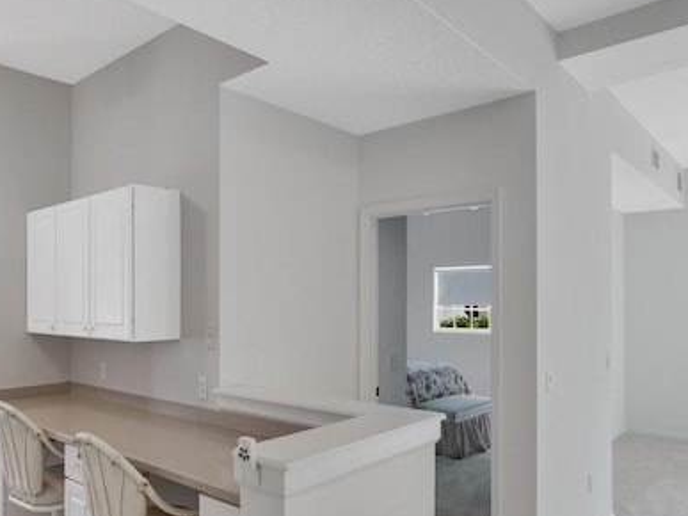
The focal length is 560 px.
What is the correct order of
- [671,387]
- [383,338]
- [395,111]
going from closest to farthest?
[395,111], [383,338], [671,387]

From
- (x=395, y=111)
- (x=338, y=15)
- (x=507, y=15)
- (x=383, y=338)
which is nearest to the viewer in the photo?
(x=338, y=15)

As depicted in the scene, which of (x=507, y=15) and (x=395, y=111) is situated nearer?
(x=507, y=15)

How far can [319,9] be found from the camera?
6.88ft

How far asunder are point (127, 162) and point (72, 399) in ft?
5.52

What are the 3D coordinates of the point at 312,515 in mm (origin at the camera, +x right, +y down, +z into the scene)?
(-97, 762, 1604)

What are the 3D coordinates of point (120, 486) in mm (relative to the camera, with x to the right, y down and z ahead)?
(-827, 844, 1940)

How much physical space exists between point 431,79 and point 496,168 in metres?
0.66

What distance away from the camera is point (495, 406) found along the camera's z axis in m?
3.09

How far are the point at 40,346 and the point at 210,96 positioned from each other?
214cm

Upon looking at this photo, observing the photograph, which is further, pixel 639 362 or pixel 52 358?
pixel 639 362

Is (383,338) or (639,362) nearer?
(383,338)

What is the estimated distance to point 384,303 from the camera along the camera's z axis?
434 cm

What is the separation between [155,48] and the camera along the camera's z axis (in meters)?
3.43

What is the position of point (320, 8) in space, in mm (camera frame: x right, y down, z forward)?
(-92, -909, 2085)

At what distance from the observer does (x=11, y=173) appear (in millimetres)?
3611

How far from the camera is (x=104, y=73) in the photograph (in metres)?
3.77

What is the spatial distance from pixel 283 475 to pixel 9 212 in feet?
10.2

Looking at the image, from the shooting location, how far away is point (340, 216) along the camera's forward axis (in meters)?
3.72

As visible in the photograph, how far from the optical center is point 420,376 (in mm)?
5527

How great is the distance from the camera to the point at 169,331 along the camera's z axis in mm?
3028

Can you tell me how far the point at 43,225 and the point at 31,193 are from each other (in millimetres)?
400

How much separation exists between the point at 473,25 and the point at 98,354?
9.94 ft
